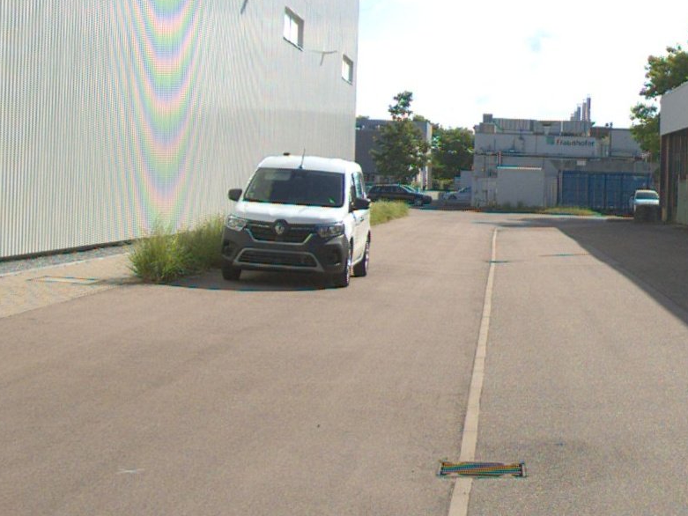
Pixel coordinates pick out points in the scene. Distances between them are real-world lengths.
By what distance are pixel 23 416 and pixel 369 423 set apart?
2.17 metres

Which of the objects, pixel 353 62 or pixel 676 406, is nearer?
pixel 676 406

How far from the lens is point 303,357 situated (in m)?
12.9

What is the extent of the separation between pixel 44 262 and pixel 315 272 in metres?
4.60

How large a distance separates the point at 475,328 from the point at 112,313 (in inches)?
155

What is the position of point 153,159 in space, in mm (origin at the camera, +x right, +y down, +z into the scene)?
(-3736, -1872, 29039)

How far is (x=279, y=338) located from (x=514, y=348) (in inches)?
90.9

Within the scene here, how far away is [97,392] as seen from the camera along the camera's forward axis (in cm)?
1034

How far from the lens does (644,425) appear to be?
368 inches

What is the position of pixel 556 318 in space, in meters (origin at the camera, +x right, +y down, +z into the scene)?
(2.54, 0.70, 17.02)

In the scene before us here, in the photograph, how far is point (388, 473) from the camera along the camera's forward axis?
26.6ft

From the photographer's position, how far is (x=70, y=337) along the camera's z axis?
13457mm

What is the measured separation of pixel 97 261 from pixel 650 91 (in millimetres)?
56406

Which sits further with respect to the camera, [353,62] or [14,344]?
[353,62]

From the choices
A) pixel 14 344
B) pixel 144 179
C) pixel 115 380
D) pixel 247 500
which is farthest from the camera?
pixel 144 179

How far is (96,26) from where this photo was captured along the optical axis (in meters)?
24.8

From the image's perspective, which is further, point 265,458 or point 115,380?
point 115,380

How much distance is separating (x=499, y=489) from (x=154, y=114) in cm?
2217

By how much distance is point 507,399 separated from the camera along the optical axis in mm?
10743

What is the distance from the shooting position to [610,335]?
14871 mm

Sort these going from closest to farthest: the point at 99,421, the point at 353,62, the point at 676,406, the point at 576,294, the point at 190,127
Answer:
the point at 99,421 < the point at 676,406 < the point at 576,294 < the point at 190,127 < the point at 353,62

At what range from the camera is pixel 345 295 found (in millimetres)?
19187

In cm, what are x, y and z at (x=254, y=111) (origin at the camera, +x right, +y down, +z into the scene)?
(-247, -388, 4000)
